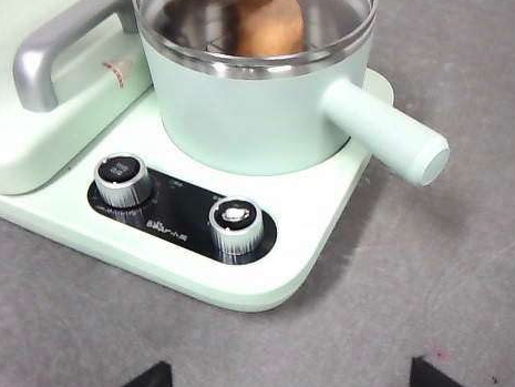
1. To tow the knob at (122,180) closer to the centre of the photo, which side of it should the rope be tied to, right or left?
right
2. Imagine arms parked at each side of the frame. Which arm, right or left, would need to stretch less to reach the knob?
left
